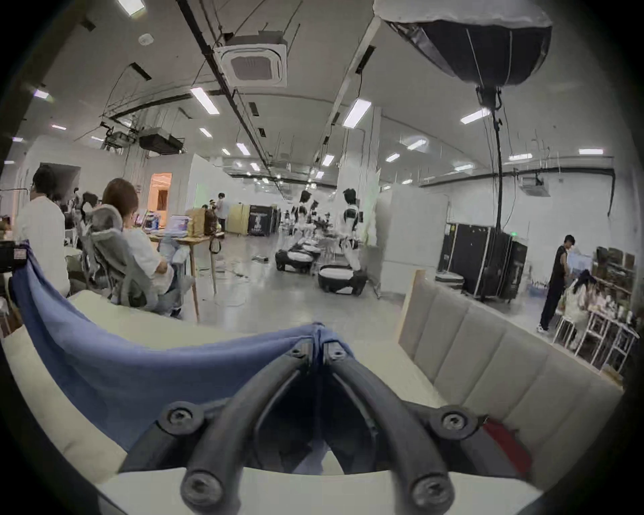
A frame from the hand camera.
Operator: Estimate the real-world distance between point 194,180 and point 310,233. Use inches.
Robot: 199.3 in
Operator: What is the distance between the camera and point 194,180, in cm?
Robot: 531.2 cm
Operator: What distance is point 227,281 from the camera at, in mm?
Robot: 2531 mm
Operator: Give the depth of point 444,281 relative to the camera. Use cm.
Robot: 300.6 cm
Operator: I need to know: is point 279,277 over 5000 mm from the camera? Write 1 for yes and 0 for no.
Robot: 0
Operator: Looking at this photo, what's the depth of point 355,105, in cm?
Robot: 285.7 cm
